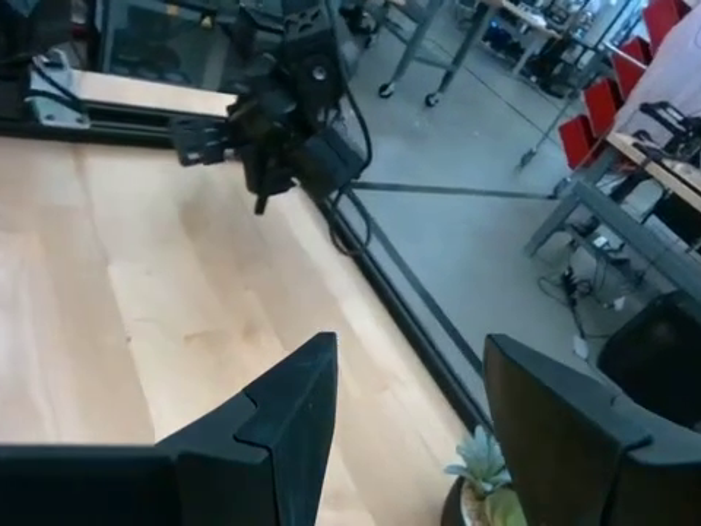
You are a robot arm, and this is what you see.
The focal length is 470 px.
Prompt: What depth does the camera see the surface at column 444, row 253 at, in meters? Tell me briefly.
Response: About 2.462 meters.

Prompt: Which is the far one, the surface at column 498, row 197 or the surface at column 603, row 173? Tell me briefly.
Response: Farther: the surface at column 498, row 197

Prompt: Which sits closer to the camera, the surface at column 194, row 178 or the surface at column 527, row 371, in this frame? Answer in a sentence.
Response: I'd say the surface at column 527, row 371.

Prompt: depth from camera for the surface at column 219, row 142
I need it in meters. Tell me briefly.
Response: Roughly 0.565 meters from the viewpoint.

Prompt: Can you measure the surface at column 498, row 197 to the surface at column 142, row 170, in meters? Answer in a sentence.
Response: The distance is about 3.045 meters.

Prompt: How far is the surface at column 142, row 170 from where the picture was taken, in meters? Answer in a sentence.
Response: I'd say 0.603 meters.

